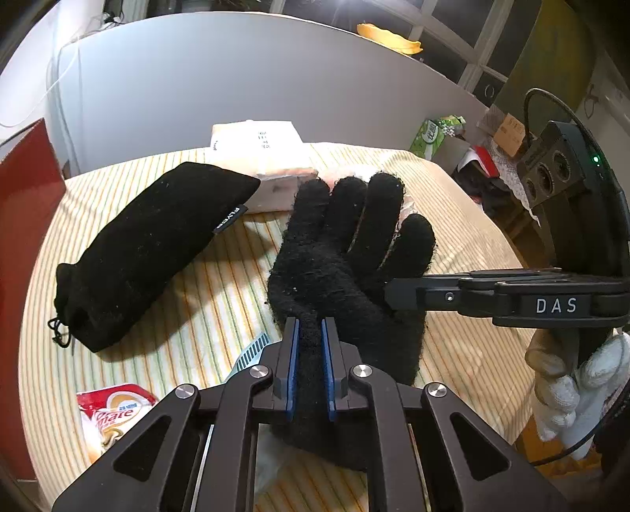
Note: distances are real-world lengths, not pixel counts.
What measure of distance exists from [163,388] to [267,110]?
2.050 feet

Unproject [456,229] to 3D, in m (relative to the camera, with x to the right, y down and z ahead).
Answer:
(0.196, -0.043, 0.283)

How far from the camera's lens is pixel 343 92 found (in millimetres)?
550

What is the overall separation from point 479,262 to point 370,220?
214 mm

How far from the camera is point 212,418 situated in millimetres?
60

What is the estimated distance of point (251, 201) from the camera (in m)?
0.184

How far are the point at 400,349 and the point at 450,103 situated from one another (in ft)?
3.164

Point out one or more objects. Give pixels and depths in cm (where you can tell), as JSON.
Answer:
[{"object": "red-and-white sachet", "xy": [110, 414]}, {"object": "black knit glove", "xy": [347, 268], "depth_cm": 14.0}, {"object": "black drawstring pouch", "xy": [150, 252], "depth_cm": 11.0}, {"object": "tissue pack", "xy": [260, 158], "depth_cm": 17.9}]

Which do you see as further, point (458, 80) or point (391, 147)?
point (458, 80)

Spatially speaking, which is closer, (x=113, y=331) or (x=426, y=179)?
(x=113, y=331)

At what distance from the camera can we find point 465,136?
768 mm

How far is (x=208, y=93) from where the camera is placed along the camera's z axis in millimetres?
430

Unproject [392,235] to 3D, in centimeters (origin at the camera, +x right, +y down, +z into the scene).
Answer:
(5.0, -1.6, 14.4)

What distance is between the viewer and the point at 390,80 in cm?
54.2

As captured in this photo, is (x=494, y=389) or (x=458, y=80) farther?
(x=458, y=80)

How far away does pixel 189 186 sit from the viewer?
14.1 cm

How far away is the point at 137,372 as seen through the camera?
0.109 meters

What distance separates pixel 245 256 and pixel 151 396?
0.120 meters
